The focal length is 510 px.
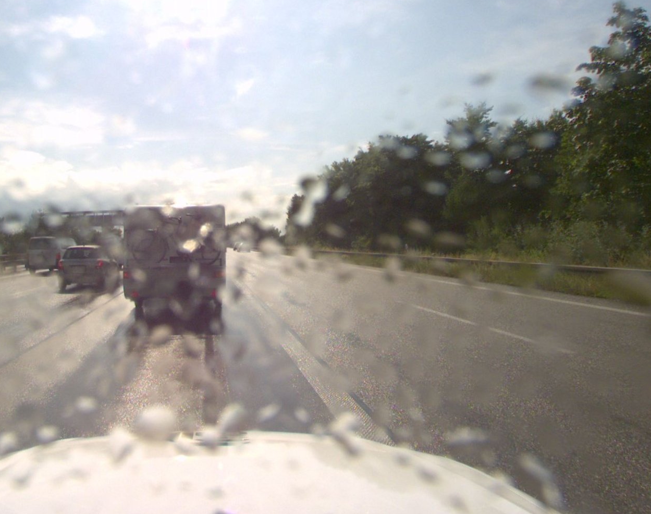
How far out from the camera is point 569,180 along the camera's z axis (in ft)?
83.6

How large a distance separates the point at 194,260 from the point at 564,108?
1337 centimetres

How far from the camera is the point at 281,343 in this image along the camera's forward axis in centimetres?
762

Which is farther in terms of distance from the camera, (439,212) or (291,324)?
(439,212)

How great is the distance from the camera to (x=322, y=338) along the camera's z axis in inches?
317

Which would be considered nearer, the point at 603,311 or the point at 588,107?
the point at 603,311

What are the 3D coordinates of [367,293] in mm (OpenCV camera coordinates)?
(1024, 1015, 15394)

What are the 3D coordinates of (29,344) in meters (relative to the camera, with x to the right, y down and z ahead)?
(-4.51, 1.34, 6.94)

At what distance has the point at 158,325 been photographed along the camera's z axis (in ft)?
30.2

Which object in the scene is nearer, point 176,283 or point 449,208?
point 176,283

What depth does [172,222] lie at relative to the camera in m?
9.76

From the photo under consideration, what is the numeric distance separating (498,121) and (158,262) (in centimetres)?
3009

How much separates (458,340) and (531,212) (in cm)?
2714

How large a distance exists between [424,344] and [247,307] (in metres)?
5.07

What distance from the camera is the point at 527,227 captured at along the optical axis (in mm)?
27791

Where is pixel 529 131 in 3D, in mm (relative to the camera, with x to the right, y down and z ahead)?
(11759, -7617, 34665)

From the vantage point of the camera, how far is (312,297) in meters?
14.0

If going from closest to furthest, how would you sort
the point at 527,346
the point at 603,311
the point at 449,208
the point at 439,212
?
1. the point at 527,346
2. the point at 603,311
3. the point at 449,208
4. the point at 439,212

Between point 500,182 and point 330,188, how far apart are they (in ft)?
75.9

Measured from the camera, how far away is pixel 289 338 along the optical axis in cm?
803

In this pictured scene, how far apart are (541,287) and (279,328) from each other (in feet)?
36.3

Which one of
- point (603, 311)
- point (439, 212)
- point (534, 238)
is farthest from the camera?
point (439, 212)

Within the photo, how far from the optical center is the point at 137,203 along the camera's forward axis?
1131cm
